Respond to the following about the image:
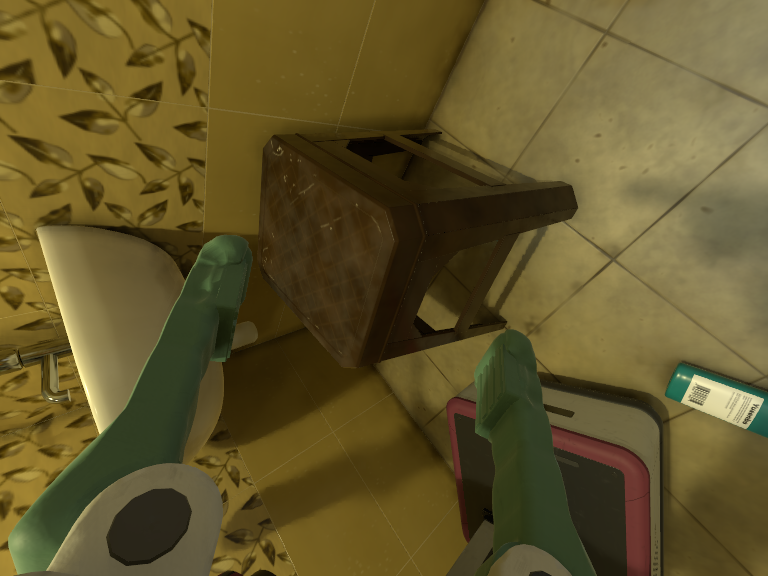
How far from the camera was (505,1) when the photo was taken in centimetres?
70.1

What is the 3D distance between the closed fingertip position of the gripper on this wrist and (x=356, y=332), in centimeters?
40.4

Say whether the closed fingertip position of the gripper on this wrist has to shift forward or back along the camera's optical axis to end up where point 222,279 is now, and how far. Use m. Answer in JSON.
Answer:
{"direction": "back", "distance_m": 0.036}

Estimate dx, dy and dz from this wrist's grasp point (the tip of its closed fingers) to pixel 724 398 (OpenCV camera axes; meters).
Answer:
(0.599, 0.182, 0.431)

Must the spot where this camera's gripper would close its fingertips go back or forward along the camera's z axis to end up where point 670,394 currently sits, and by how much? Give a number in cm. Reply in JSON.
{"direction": "forward", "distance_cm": 48.7}

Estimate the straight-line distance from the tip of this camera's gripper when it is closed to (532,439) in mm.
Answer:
71

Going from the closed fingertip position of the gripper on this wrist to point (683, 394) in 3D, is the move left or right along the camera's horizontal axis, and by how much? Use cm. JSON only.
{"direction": "right", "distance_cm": 56.4}

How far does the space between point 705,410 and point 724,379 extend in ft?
0.216

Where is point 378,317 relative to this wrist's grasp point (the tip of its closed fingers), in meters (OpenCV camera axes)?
(-0.004, 0.035, 0.368)

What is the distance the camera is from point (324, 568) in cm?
84.0

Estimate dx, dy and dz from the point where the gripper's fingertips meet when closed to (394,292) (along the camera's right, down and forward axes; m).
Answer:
(0.020, -0.004, 0.354)

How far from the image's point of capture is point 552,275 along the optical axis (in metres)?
0.764

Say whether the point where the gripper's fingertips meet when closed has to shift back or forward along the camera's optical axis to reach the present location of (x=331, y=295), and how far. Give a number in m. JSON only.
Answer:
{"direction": "forward", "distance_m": 0.425}

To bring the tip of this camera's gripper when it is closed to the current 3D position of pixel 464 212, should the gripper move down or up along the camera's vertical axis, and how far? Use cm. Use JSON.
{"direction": "up", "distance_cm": 12.7}

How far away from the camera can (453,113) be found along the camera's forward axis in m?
0.844

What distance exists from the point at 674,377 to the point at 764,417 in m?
0.120

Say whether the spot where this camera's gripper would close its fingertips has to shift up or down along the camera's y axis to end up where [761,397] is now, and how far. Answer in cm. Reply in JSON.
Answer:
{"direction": "down", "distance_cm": 17.1}

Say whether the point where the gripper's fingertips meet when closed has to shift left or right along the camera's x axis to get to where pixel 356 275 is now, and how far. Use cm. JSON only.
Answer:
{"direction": "left", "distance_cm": 3.8}

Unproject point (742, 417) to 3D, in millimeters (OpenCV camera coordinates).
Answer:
(614, 222, 556)

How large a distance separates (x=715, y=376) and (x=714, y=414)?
69 millimetres
